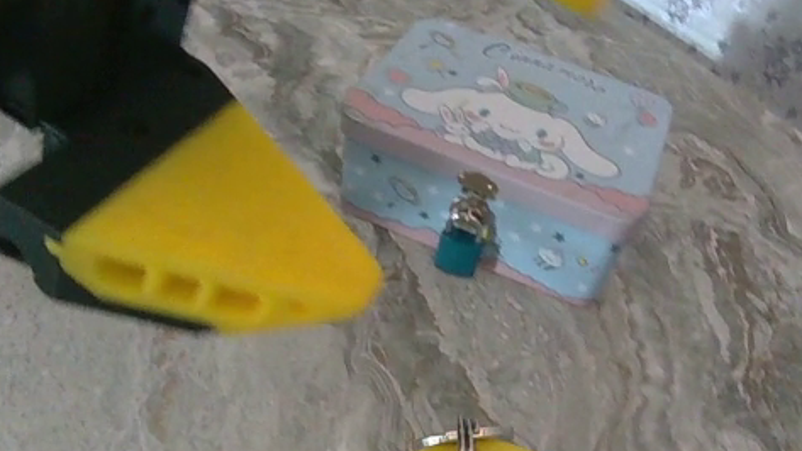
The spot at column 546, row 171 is 7.5 centimeters above the table.
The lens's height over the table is 29.3 centimeters.
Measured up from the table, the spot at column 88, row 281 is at 17.8 centimeters.
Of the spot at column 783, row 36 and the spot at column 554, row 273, the spot at column 554, row 273 is lower.
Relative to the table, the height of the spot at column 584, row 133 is 7.6 centimeters.
